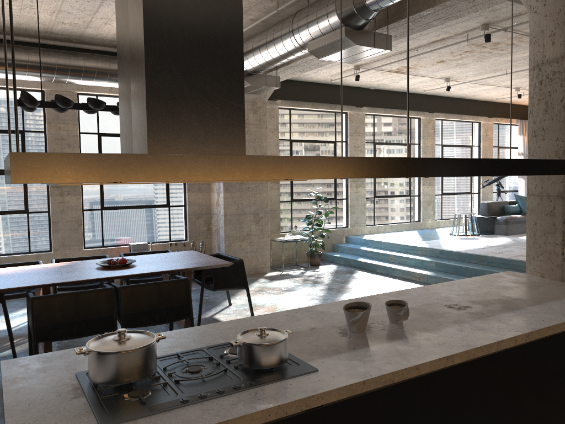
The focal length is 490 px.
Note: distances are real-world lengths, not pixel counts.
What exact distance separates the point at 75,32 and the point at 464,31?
534cm

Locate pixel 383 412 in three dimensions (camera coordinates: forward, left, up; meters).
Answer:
(1.88, -0.39, -0.77)

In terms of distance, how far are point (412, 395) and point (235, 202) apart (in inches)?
273

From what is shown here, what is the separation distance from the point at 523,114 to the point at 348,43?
10.4 m

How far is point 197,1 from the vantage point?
1750 millimetres

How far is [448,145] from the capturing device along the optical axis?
40.7 feet

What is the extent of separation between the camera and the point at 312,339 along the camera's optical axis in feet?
7.54

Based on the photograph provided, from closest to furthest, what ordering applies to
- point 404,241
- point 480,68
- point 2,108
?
1. point 2,108
2. point 480,68
3. point 404,241

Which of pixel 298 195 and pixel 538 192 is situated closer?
pixel 538 192

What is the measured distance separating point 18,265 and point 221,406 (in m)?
5.37

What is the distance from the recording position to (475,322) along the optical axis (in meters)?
2.52

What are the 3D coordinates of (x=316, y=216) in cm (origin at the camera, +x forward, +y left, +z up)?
(1040, -72, -10)

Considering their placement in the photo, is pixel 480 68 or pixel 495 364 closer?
pixel 495 364

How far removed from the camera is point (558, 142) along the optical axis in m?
3.41

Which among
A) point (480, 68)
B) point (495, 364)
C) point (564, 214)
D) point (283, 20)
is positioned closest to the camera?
point (495, 364)

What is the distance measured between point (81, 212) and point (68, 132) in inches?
50.9

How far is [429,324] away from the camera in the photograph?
2491 mm

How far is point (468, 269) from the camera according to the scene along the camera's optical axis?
758 centimetres

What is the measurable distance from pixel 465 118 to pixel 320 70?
5.40 metres

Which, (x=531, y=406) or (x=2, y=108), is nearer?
(x=531, y=406)

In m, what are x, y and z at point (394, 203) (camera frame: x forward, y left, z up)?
(11.54, -2.65, 0.20)

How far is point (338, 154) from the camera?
10.6 m

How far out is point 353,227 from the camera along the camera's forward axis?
1085 centimetres
